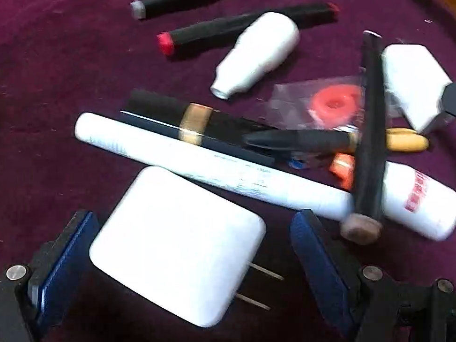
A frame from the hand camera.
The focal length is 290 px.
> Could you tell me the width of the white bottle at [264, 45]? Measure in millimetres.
About 25 mm
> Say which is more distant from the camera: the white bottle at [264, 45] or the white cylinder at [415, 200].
The white bottle
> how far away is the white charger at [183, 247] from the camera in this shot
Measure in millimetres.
About 93 mm
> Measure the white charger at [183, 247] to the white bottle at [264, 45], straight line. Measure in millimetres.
About 116 mm
